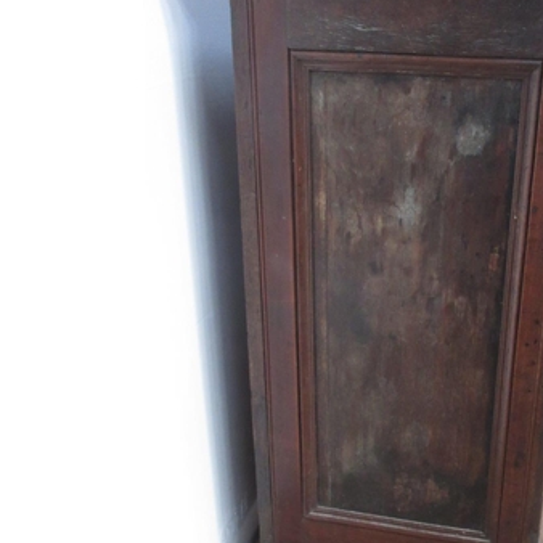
Looking at pixel (73,482) and pixel (216,203), the camera sits closer to pixel (73,482).
As far as I can tell, the antique oak cupboard is 4.9 feet from the camera.
From where the picture was taken, the recessed panel seen at (408,288) is about 5.0 feet away.
distance from the recessed panel seen at (408,288) to the antique oak cupboard seen at (412,241) is roughly 0.2 feet
The scene depth at pixel (392,130) is 4.7 feet.
